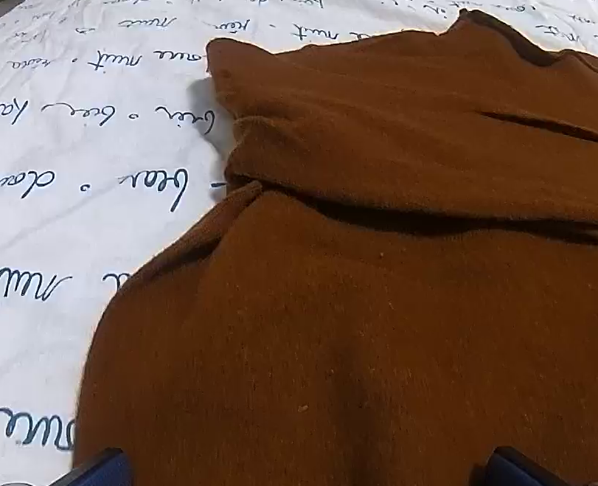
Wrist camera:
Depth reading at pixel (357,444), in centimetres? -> roughly 14.3 cm
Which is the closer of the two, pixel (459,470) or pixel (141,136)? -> pixel (459,470)
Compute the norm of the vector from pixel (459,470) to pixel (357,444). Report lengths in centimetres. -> roughly 3.0 cm
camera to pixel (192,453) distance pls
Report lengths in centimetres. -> roughly 14.1 cm
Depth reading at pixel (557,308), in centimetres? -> roughly 18.5 cm
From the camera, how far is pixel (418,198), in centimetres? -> roughly 21.6 cm
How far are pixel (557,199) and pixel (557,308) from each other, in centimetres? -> roughly 5.8 cm
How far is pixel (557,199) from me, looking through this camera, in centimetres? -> roughly 21.9 cm
